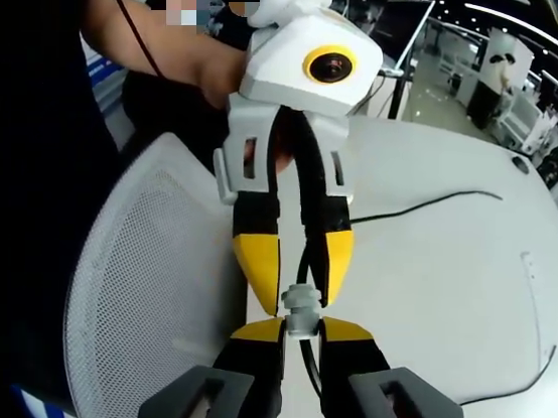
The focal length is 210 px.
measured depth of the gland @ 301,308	108 millimetres
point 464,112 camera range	2216 millimetres
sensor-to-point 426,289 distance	237 millimetres
